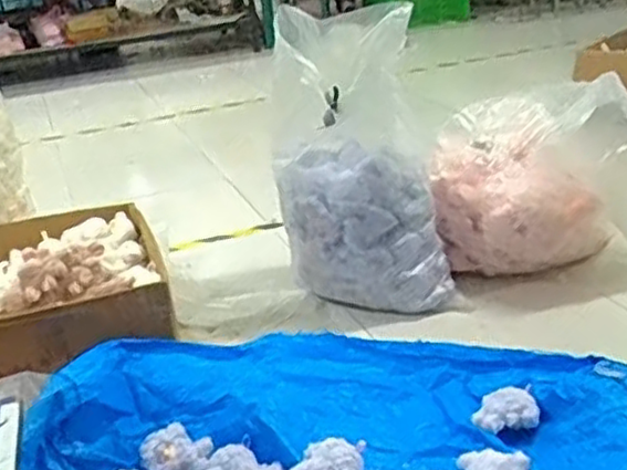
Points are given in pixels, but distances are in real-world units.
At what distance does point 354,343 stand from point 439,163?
0.559 metres

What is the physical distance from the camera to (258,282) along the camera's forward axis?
6.577 feet

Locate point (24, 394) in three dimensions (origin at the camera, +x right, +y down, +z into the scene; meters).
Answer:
(-0.545, 0.300, 1.472)

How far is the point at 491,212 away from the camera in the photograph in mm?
1868

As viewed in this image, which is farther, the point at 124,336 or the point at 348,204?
the point at 348,204

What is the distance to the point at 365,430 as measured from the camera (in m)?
1.538

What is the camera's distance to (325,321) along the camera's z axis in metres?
1.961

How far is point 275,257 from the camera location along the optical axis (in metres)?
2.279

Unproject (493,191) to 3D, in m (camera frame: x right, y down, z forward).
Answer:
(0.418, -0.100, 1.821)

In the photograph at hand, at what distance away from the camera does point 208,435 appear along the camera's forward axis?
1.486m

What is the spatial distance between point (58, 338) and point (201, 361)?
0.945 ft

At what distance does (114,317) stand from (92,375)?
0.147 m

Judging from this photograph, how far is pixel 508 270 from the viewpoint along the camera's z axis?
200.0 centimetres

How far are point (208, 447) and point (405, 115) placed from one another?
831mm

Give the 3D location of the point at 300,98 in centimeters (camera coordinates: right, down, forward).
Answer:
(-3.1, -31.9, 184.4)

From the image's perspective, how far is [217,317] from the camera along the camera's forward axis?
193.7 cm

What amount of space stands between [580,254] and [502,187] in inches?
15.90

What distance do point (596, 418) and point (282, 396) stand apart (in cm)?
57.7

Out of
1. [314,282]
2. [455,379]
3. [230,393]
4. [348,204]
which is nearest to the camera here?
[230,393]

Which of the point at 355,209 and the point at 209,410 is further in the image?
the point at 355,209

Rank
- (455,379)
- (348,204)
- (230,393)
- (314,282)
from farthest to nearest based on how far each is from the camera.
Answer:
(314,282) → (348,204) → (455,379) → (230,393)

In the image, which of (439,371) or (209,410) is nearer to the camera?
(209,410)

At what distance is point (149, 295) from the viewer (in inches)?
61.56
